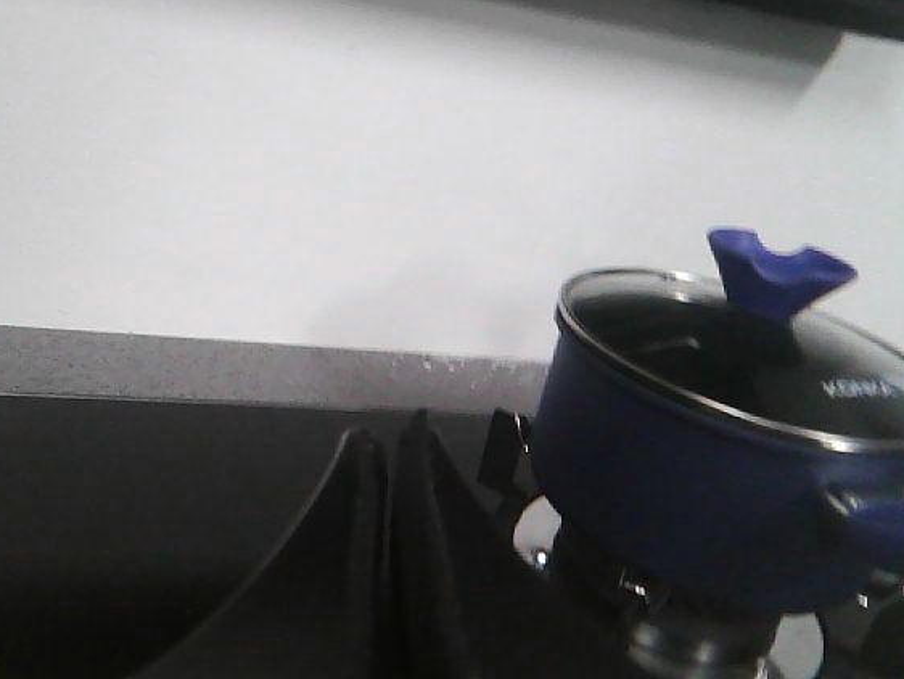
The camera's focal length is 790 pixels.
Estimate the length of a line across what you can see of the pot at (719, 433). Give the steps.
Physical span: about 14.7 cm
Opposite edges: (719, 230), (719, 602)
Span in pixels = 602 - 230 = 372 px
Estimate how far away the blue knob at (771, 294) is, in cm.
32.1
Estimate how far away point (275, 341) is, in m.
0.603
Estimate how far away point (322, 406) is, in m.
0.536
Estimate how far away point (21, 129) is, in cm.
50.6
